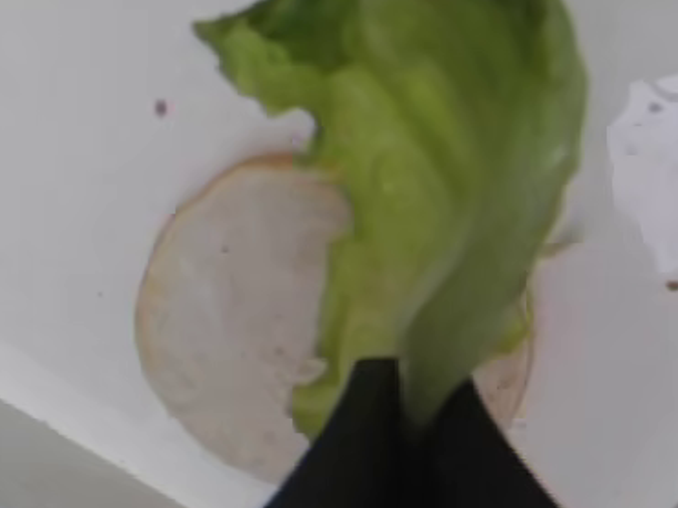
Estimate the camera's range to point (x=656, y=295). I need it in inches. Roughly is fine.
8
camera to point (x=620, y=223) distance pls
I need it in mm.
193
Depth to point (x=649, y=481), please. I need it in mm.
221
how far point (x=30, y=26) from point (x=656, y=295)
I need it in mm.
153
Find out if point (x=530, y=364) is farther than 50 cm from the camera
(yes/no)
no
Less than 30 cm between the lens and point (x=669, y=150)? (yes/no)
yes
